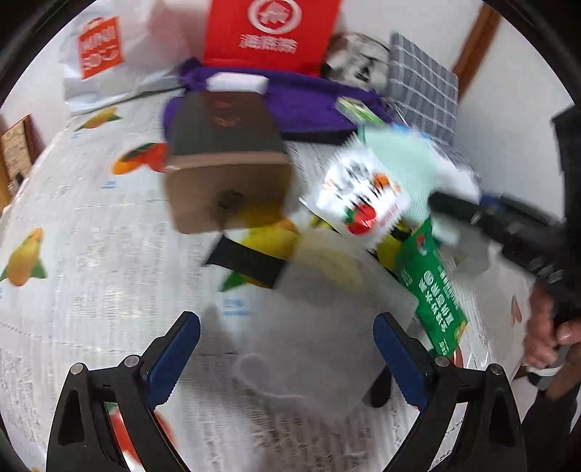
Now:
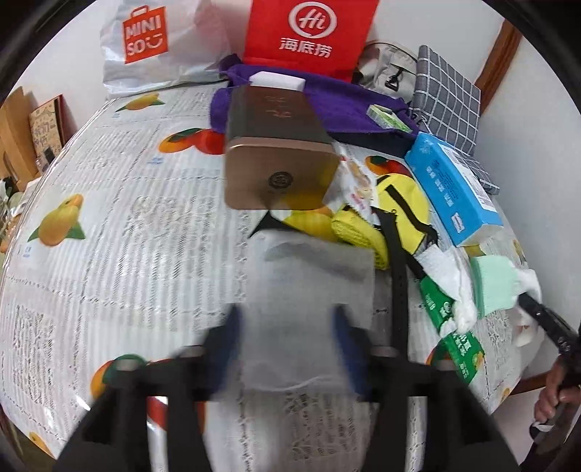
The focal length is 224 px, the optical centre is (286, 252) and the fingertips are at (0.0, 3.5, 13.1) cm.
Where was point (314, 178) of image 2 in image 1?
[267, 191]
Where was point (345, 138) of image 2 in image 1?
[309, 137]
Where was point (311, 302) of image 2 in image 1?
[267, 331]
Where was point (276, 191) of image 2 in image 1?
[227, 210]
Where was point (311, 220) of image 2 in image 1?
[271, 239]
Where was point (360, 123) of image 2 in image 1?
[326, 120]
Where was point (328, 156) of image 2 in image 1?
[279, 166]
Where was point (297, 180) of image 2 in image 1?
[248, 197]
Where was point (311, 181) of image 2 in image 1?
[264, 195]
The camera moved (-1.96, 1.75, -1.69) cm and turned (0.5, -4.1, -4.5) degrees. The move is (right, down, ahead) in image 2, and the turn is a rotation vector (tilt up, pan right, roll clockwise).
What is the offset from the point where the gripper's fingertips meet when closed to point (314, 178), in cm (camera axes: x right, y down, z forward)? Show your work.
Same point in image 1: (267, 191)
Lens distortion: too large to triangulate
Depth ≈ 15.9 cm
Right of the camera ≈ 2.1 cm
Down from the camera ≈ -5.5 cm
From the fingertips = (right, down, depth) - fingertips = (2.1, -5.5, 15.9) - (0.0, 3.5, 13.1) = (2.1, -9.0, 2.8) cm
Between the fingers? no
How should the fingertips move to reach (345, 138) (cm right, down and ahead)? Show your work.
Same point in image 1: (309, 137)
Lens distortion: too large to triangulate
Depth ≈ 25.7 cm
Right of the camera ≈ 7.6 cm
Down from the camera ≈ -14.8 cm
From the fingertips = (right, down, depth) - fingertips = (7.6, -14.8, 25.7) - (0.0, 3.5, 13.1) = (7.6, -18.3, 12.6) cm
Between the fingers? no
